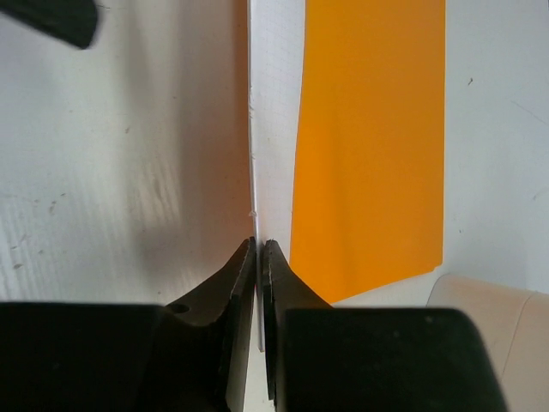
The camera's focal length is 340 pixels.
Operator: Depth reading at pixel (x=344, y=44) in centimetres? Just the number.
Robot: 24.7
Operator: Give the depth of pixel (x=51, y=69) relative to the camera. [centimetres] Just the number.
Robot: 17.2
Operator: Report the depth value at pixel (x=478, y=29). [centimetres] Just the number.
Robot: 33.4
Operator: Could you estimate how far pixel (x=225, y=205) is from the camera in centimetres? Just the number.
Robot: 21.8
Operator: Is pixel (x=424, y=277) more than 60 centimeters from where the picture was taken? Reply YES or NO.
Robot: NO
Operator: What is the Euclidean distance between pixel (x=51, y=69) and pixel (x=478, y=29) in centimetres? Just the number.
Robot: 37.5
Operator: Looking at this photo, what's the depth of pixel (x=450, y=123) in centimetres? Just the number.
Robot: 31.7
Operator: What distance is there between pixel (x=450, y=123) and pixel (x=225, y=205) in centimetres? Just the number.
Robot: 23.7
